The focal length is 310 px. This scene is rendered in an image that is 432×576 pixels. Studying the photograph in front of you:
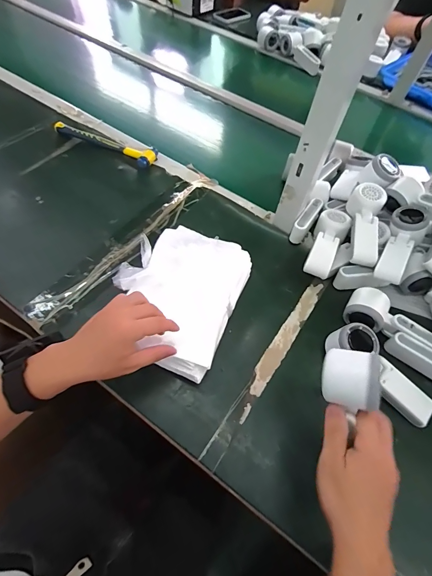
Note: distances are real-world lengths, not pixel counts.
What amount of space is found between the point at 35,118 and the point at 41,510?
0.810m

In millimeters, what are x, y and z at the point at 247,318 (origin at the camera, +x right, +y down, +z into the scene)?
(50, 49, 511)

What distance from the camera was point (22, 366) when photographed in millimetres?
351

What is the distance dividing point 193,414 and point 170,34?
1445mm

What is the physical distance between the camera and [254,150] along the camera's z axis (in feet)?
8.175

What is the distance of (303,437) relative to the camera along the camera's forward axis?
16.35 inches

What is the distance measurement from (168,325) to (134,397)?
12.4 cm

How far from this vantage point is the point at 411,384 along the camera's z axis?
17.79 inches

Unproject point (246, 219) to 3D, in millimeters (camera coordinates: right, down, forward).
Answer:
(58, -130, 598)

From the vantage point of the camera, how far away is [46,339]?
390 millimetres

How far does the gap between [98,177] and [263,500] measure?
64.0 cm

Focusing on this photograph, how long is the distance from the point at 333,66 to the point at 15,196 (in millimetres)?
599

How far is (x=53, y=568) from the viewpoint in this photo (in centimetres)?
44.2

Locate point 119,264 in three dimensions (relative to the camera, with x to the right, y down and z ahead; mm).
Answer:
(-167, -41, 541)

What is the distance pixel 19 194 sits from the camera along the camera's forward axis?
0.626 m

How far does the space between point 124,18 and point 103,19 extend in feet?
0.347

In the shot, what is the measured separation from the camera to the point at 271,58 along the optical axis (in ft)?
3.494

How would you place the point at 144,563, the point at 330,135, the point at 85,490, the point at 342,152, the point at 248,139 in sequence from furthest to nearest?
the point at 248,139 → the point at 342,152 → the point at 85,490 → the point at 144,563 → the point at 330,135

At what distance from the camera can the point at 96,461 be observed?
23.20 inches

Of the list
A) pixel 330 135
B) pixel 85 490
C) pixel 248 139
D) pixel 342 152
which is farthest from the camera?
pixel 248 139

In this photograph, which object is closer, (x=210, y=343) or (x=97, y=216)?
(x=210, y=343)

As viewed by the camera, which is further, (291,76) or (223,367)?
(291,76)

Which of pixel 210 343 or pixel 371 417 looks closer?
pixel 371 417
